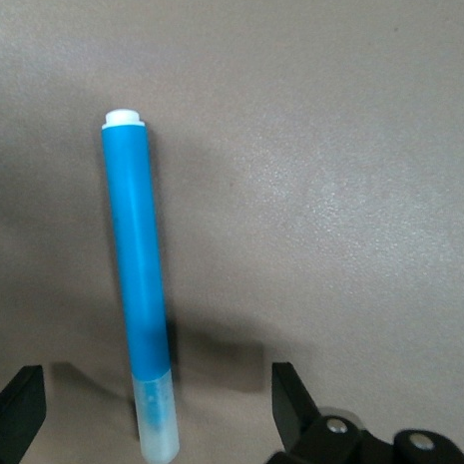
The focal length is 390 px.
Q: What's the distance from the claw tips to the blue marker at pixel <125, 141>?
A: 3.8in
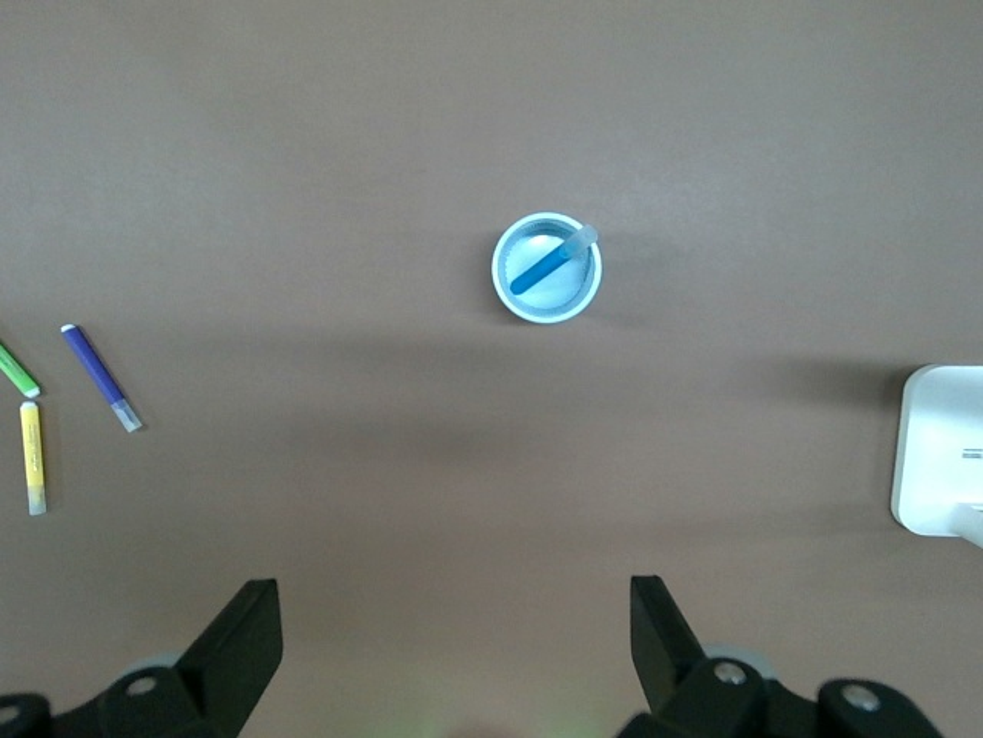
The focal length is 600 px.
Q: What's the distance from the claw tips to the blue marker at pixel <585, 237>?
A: 14.0in
